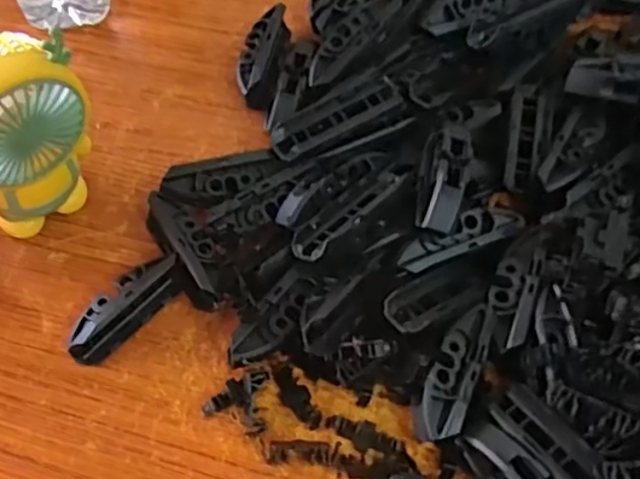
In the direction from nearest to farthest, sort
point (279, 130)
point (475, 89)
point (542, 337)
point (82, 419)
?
point (82, 419)
point (542, 337)
point (279, 130)
point (475, 89)

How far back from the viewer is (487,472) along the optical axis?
12.15 inches

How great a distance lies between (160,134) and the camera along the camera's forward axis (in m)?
0.401

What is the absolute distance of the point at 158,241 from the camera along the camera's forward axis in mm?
356

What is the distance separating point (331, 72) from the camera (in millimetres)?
410

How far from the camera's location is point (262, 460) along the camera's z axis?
1.003 ft

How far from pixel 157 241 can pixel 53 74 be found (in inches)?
4.18

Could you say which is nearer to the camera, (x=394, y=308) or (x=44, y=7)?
(x=394, y=308)

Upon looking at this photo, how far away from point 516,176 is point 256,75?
152mm

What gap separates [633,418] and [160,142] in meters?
0.271

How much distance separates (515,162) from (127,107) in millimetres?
220

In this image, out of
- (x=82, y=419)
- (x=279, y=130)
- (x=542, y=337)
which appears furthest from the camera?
(x=279, y=130)

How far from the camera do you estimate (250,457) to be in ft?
1.003

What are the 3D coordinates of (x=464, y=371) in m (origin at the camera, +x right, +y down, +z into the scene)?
(0.062, 0.060, 0.323)

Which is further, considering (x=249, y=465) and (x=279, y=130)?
(x=279, y=130)

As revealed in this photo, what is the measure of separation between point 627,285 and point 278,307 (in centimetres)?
15.2

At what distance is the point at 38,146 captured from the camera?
0.300 metres

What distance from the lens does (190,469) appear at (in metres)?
0.298

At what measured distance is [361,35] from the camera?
41.5 centimetres

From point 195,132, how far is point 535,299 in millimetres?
204

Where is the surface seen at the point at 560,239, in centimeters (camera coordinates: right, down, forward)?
(10.9, 0.2, 35.7)

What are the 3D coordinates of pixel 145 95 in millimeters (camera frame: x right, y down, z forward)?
(-109, -88, 417)

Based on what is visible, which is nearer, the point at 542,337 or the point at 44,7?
the point at 542,337
